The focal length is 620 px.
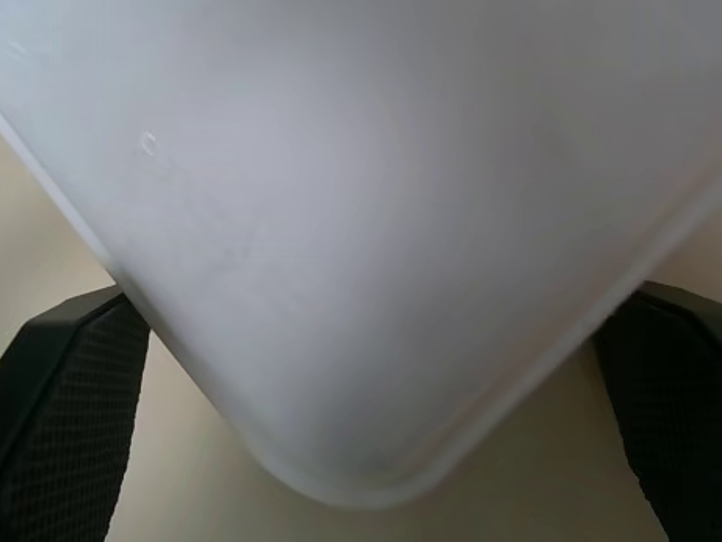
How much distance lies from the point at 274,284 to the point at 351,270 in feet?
0.033

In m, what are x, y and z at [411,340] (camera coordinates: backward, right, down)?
(-0.074, 0.006, 0.008)

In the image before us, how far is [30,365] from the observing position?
6.5 cm

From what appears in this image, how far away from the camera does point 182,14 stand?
8.5 centimetres

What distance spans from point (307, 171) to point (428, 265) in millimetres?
19

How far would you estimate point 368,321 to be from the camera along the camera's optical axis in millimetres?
74

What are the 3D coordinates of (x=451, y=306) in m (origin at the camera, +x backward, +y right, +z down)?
(-0.072, 0.010, 0.004)

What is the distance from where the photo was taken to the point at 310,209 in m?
0.077

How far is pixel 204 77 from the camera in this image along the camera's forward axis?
3.27 inches

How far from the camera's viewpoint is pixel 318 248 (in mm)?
75

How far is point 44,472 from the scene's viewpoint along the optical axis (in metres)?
0.062

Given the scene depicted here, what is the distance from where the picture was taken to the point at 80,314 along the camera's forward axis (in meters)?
0.077

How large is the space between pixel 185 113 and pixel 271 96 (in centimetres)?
1.3

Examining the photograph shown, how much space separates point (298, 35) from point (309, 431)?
0.052 meters

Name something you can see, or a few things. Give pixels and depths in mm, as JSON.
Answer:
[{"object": "box", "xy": [425, 180], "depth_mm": 74}]
